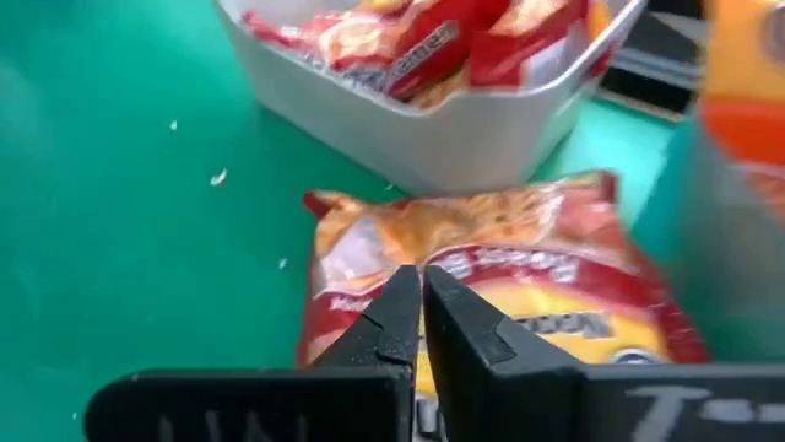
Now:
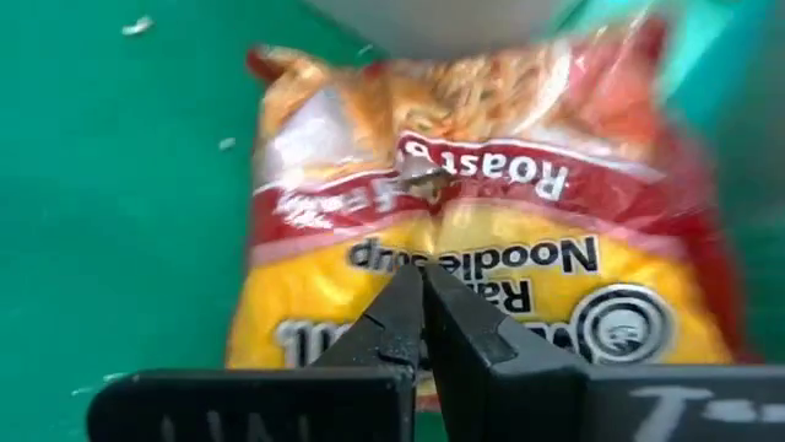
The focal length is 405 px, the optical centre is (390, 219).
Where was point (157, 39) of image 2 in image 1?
[234, 188]
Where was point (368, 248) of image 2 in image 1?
hidden
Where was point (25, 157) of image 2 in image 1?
[133, 280]
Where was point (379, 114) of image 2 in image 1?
[405, 236]
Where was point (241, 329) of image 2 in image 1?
hidden
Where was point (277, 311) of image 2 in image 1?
hidden
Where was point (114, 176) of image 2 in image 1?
[198, 293]
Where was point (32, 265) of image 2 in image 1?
[131, 367]
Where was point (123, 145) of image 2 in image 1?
[206, 268]
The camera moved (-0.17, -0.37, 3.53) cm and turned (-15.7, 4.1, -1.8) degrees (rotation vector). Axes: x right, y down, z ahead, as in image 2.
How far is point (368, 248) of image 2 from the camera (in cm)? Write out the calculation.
Match in image 1: hidden, so can't triangulate
Depth ≈ 10.8 cm
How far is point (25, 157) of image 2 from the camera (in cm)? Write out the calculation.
Match in image 1: (133, 280)
Lens distortion: small
Corrected for the turn = (133, 280) rotated by (15.7, -4.1, 1.8) degrees = (90, 160)
Disparity in x = 90 - 25 = 65 px
Pixels from centre = 90 - 390 = -300 px
Depth = (focal length · move right - pixels from centre · move ahead) / disparity = (405 · (-0.17) - (-300) · 3.53) / 65 = (-68.85 - (-1059)) / 65 = 990.15 / 65 = 15.2 cm
